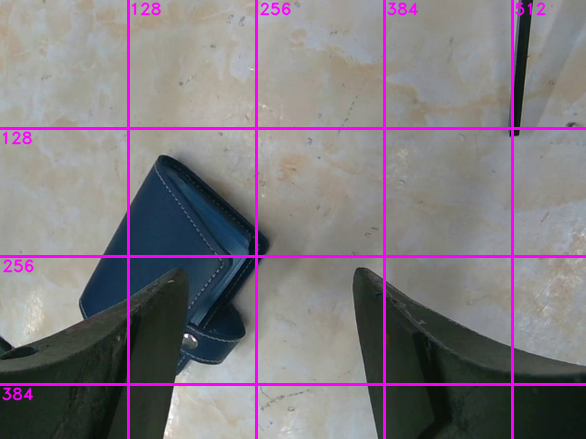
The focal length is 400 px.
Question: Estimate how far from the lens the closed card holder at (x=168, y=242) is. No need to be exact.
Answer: 19 centimetres.

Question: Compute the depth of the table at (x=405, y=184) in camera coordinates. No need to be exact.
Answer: 17 centimetres.

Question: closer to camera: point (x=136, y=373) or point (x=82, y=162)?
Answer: Point (x=136, y=373).

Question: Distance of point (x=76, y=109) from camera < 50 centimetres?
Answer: Yes.

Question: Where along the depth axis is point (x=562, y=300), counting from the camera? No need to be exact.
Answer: 15 centimetres.

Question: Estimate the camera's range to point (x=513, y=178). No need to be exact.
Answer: 15 centimetres.

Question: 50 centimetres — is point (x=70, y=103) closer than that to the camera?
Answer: Yes.

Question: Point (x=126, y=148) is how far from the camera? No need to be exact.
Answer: 23 centimetres.

